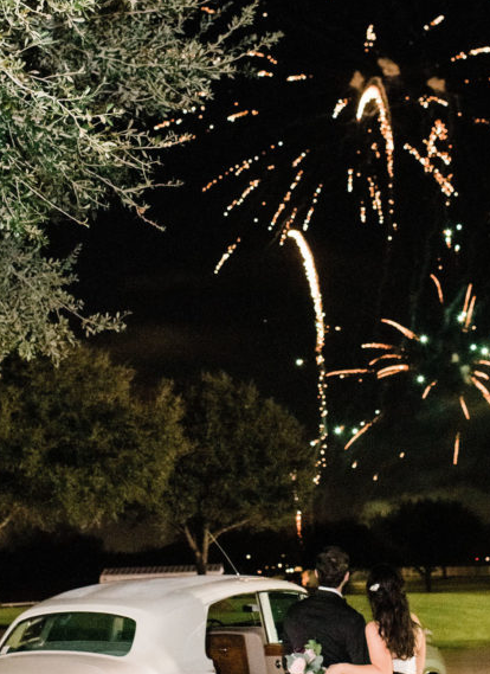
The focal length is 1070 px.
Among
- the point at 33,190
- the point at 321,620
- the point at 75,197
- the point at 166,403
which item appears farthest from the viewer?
the point at 166,403

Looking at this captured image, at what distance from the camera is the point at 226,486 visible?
47150 millimetres

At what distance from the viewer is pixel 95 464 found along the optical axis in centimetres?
2726

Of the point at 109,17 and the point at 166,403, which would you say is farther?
the point at 166,403

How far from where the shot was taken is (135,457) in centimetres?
2833

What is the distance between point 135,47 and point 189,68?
19.4 inches

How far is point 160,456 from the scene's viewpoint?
2976 centimetres

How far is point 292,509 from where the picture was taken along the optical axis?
48345mm

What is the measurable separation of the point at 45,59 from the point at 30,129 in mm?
1737

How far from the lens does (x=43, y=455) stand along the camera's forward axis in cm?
2630

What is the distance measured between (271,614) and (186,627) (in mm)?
1205

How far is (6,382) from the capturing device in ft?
84.9

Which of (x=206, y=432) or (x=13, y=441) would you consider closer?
(x=13, y=441)

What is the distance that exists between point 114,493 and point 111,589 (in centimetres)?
1984

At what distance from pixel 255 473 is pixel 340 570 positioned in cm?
4084

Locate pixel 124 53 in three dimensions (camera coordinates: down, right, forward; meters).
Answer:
(-2.37, -1.01, 9.01)

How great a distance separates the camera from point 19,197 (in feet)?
26.0

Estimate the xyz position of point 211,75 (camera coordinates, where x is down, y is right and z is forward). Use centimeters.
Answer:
(-227, -29, 935)

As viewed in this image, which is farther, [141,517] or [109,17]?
[141,517]

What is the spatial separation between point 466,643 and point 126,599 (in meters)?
18.9

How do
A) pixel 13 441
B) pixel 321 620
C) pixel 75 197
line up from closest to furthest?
pixel 321 620
pixel 75 197
pixel 13 441

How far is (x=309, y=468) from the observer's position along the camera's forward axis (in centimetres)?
4861

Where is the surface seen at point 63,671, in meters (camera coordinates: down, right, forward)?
(2.20, -1.20, 6.99)
